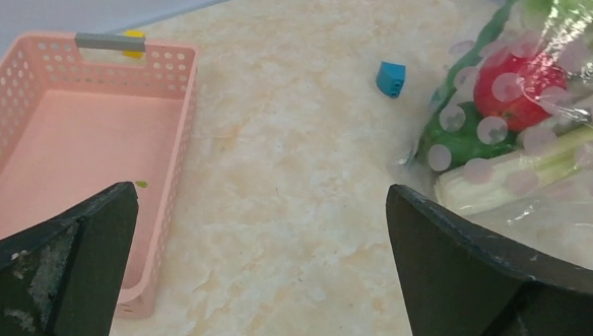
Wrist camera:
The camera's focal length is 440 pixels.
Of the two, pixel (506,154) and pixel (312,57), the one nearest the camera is pixel (506,154).
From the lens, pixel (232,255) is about 42.7 centimeters away.
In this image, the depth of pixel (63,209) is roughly 43.1 centimeters.
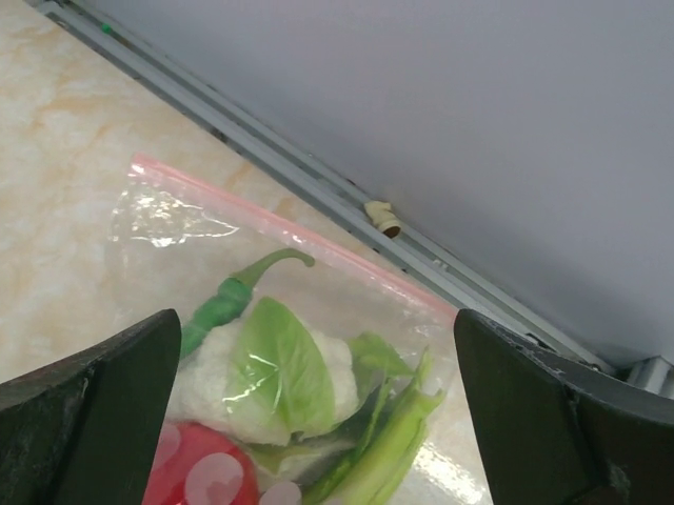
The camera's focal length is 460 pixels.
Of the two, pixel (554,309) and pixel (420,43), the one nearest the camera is pixel (420,43).
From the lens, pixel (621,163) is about 25.8 centimeters away.
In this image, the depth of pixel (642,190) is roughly 26.3 centimeters.
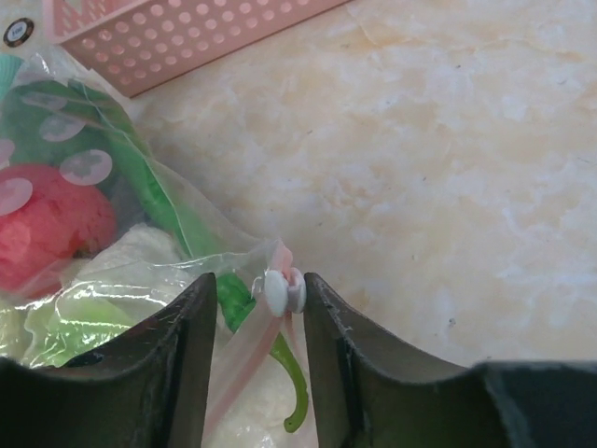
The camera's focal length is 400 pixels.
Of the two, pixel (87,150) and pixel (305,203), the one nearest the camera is pixel (87,150).
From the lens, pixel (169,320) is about 9.6 centimeters away.
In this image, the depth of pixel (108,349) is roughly 7.8 centimeters.
